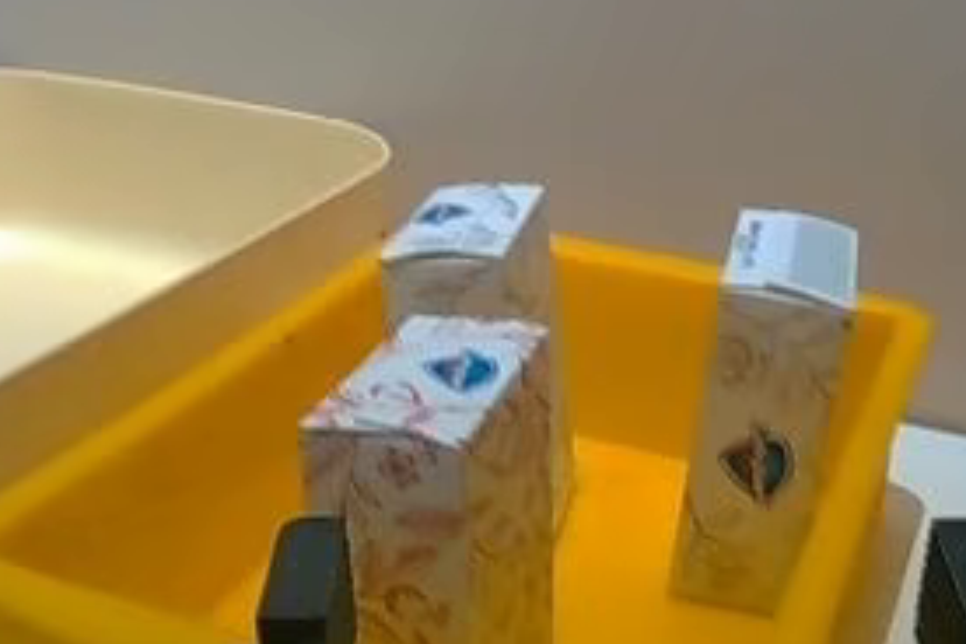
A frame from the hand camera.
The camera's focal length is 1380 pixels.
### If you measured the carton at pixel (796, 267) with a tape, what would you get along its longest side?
11.3 centimetres.

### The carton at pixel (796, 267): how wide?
3.3 centimetres.

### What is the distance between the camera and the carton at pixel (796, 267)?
36.3 centimetres.

